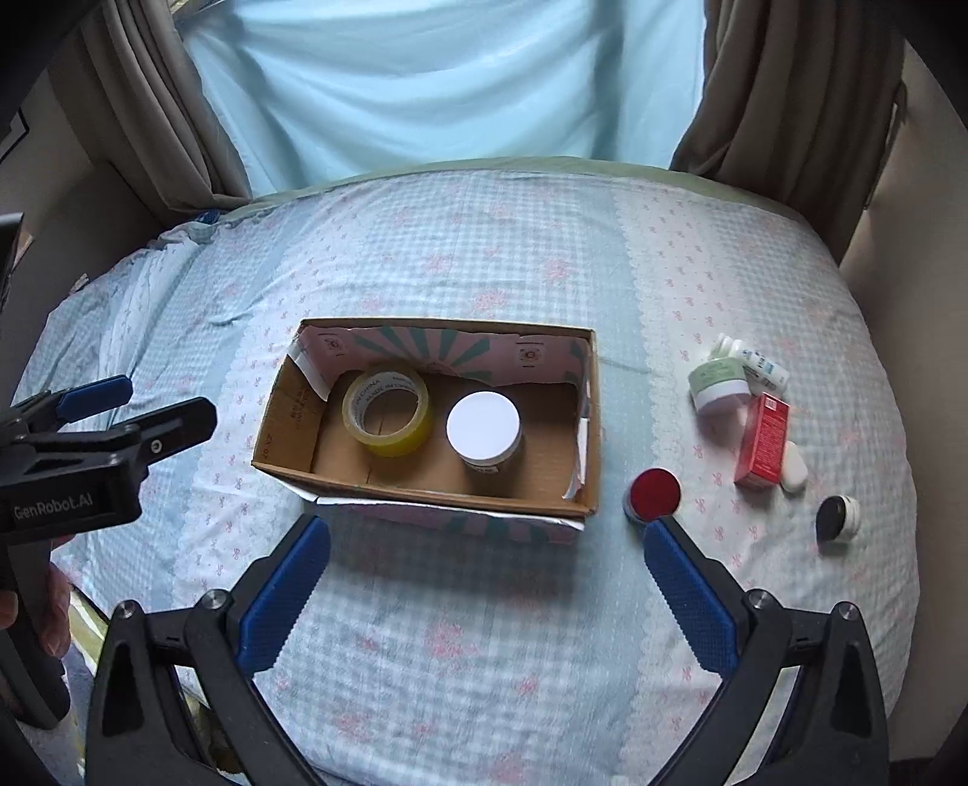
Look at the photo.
The yellow tape roll vs the white lid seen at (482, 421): smaller in real life is the white lid.
Horizontal move in the image needed to bring the box seen at (546, 367) to the yellow tape roll: left.
camera-frame move from the white lid seen at (482, 421) to the yellow tape roll seen at (378, 380): 116 mm to the left, 44 mm up and 59 mm forward
